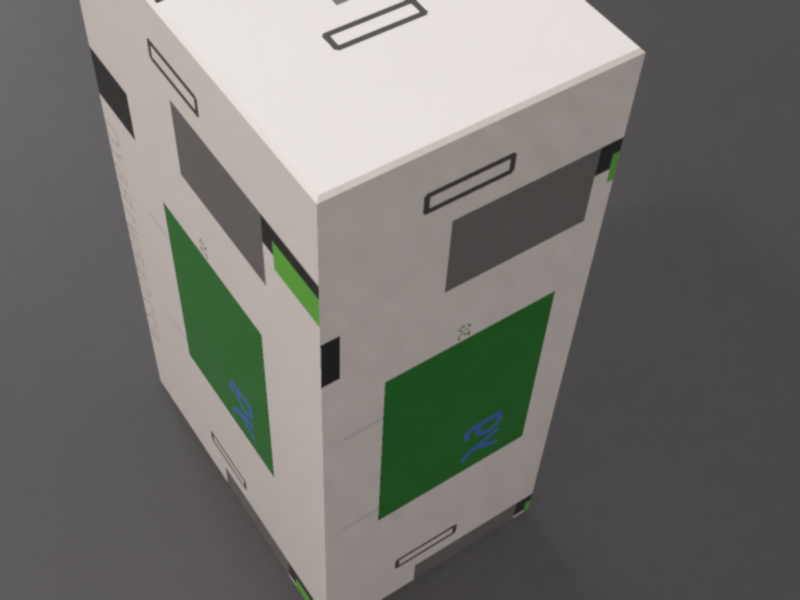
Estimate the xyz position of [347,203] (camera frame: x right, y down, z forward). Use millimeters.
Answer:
(-8, -15, 183)

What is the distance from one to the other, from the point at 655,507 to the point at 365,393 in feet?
0.445

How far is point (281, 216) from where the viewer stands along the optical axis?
19.4 cm

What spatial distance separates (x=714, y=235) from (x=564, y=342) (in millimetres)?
149

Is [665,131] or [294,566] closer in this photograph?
[294,566]

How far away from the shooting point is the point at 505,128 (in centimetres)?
19.3

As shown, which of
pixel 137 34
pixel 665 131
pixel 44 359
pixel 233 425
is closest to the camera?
pixel 137 34

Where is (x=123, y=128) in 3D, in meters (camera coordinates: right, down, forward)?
(-0.059, -0.037, 0.258)

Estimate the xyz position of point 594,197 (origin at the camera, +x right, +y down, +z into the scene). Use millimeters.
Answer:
(37, -19, 227)

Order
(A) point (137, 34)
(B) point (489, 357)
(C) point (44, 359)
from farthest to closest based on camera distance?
(C) point (44, 359), (B) point (489, 357), (A) point (137, 34)

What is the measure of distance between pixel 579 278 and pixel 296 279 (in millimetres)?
71

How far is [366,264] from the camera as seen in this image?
19.7cm

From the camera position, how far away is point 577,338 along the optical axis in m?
0.367

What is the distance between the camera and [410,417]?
247mm

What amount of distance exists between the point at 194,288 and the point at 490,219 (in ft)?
0.275

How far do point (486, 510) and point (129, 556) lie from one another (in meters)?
0.095

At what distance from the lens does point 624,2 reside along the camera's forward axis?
0.468 metres

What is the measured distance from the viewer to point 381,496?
266 mm

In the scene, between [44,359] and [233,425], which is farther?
[44,359]

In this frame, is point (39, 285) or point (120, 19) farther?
point (39, 285)

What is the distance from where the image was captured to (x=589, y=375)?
35.9cm

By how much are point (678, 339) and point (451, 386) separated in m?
0.142

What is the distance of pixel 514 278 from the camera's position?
231 mm
